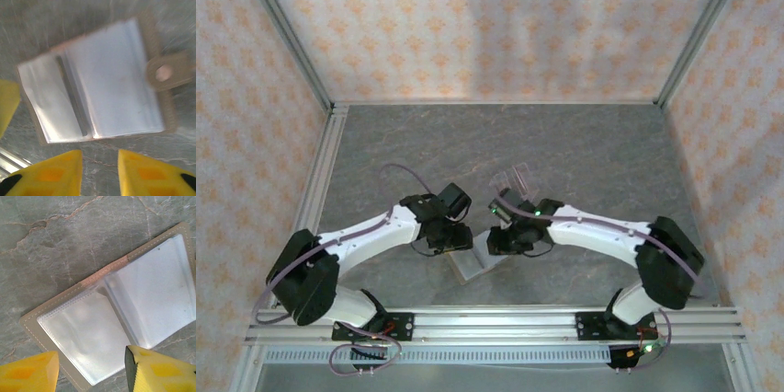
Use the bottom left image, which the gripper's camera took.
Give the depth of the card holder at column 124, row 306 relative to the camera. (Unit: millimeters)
About 148 millimeters.
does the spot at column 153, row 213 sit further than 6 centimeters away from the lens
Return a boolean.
True
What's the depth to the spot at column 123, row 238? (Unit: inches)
About 5.1 inches.
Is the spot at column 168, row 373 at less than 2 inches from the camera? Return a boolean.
False
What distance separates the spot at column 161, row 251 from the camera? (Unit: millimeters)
About 135 millimeters.
